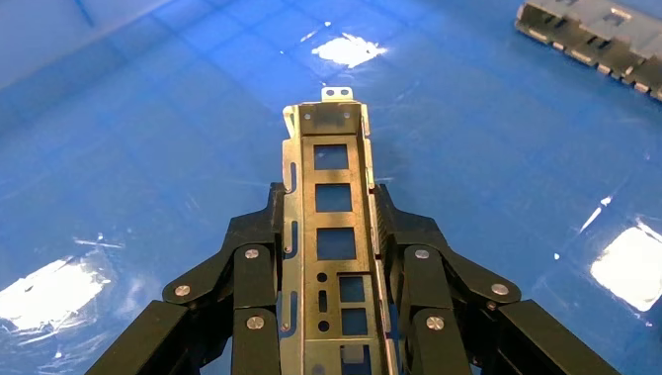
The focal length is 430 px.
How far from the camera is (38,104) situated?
0.209 metres

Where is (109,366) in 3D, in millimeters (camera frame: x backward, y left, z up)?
(-80, 43, -35)

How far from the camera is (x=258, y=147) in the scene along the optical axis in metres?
0.190

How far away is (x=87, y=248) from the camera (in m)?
0.164

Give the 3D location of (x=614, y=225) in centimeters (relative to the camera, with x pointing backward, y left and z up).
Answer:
(-16.6, -10.5, -1.4)

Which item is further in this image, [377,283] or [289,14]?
[289,14]

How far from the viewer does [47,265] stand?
0.161 m

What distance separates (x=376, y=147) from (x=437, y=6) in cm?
10.4

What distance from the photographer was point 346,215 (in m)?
0.165

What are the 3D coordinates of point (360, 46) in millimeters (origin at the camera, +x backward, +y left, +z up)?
(-224, -15, 72)

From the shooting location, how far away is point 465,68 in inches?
8.39

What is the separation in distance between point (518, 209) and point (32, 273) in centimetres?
19.1

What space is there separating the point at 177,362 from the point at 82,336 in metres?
0.075

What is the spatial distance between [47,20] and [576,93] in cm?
26.4

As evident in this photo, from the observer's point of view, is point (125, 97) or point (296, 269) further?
point (125, 97)

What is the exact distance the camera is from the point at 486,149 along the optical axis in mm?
186

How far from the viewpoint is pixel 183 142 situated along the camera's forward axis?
193 millimetres

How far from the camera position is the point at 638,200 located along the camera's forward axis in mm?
171

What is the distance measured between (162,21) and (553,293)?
9.34 inches

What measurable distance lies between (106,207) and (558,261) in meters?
0.178

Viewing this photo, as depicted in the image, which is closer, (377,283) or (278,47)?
(377,283)
